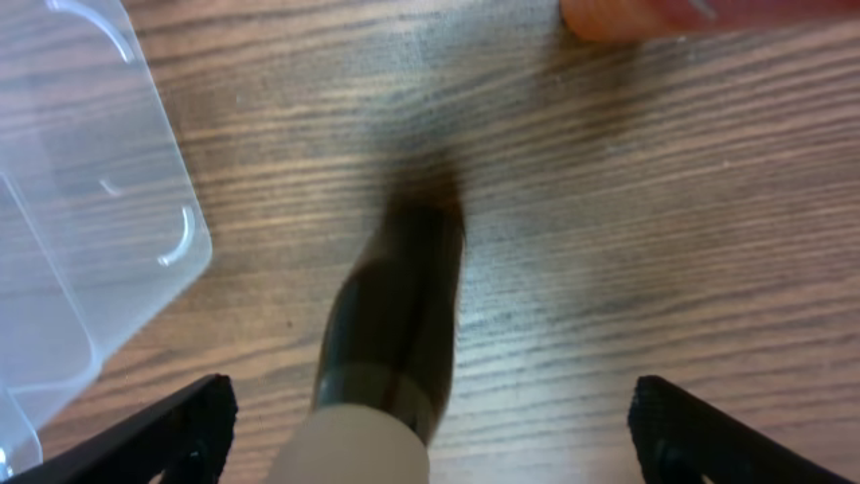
Q: how far till the fingertips are even with the container at pixel (105, 244)
Measure in m. Reply in plain English.
A: Ignoring sideways offset, the container at pixel (105, 244) is ahead of the fingertips along the tool axis by 0.098 m.
Q: What is the separation between the fingertips and the bottle at pixel (359, 442) in m? Reply in plain English.
A: The distance from the fingertips to the bottle at pixel (359, 442) is 0.024 m.
Q: Tell me the sideways distance I'd have to cover to line up with the container at pixel (105, 244). Measure in m. Reply in plain English.
A: The side offset from the fingertips to the container at pixel (105, 244) works out to 0.140 m left.
